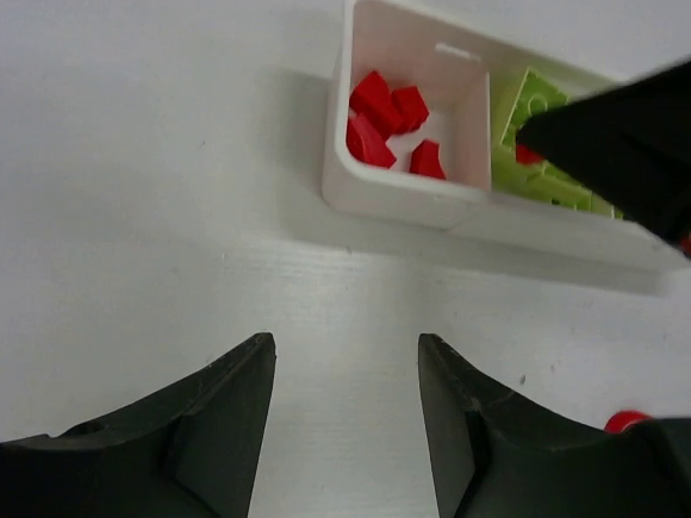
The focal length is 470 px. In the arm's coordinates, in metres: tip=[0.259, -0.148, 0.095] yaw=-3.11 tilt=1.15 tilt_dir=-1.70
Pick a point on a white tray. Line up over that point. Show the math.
White tray: pixel (414, 44)
Spot straight below the gripper: (296, 365)
Offset right in the image ~ 0.046 m
Offset up in the image ~ 0.164 m
Image right, in the arm's axes = (cos(yaw), sin(yaw)) = (cos(-3.11), sin(-3.11)) = (-1.000, -0.032)
Image up, in the arm's axes = (-sin(yaw), cos(yaw)) = (0.032, -1.000)
Move = offset right * image right + offset up * image up = 0.046 * (-1.000, -0.032) + 0.164 * (0.032, -1.000) = (-0.041, -0.165) m
New position = tip + move = (0.259, -0.148) + (-0.041, -0.165) = (0.218, -0.313) m
Distance to move = sqrt((-0.041)**2 + (-0.165)**2) = 0.170 m
Lined up already (within 0.02 m)? 0.170 >= 0.02, so no
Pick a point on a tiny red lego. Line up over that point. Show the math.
Tiny red lego: pixel (406, 98)
Spot straight below the gripper: (296, 365)
Offset right in the image ~ 0.052 m
Offset up in the image ~ 0.148 m
Image right, in the arm's axes = (cos(yaw), sin(yaw)) = (cos(-3.11), sin(-3.11)) = (-1.000, -0.032)
Image up, in the arm's axes = (-sin(yaw), cos(yaw)) = (0.032, -1.000)
Move = offset right * image right + offset up * image up = 0.052 * (-1.000, -0.032) + 0.148 * (0.032, -1.000) = (-0.047, -0.150) m
New position = tip + move = (0.259, -0.148) + (-0.047, -0.150) = (0.212, -0.298) m
Distance to move = sqrt((-0.047)**2 + (-0.150)**2) = 0.157 m
Lined up already (within 0.02 m)? 0.157 >= 0.02, so no
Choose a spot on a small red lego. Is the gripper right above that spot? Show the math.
Small red lego: pixel (424, 160)
Spot straight below the gripper: (296, 365)
Offset right in the image ~ 0.064 m
Offset up in the image ~ 0.113 m
Image right, in the arm's axes = (cos(yaw), sin(yaw)) = (cos(-3.11), sin(-3.11)) = (-1.000, -0.032)
Image up, in the arm's axes = (-sin(yaw), cos(yaw)) = (0.032, -1.000)
Move = offset right * image right + offset up * image up = 0.064 * (-1.000, -0.032) + 0.113 * (0.032, -1.000) = (-0.060, -0.115) m
New position = tip + move = (0.259, -0.148) + (-0.060, -0.115) = (0.199, -0.263) m
Distance to move = sqrt((-0.060)**2 + (-0.115)**2) = 0.130 m
Lined up (within 0.02 m)? 0.130 >= 0.02, so no
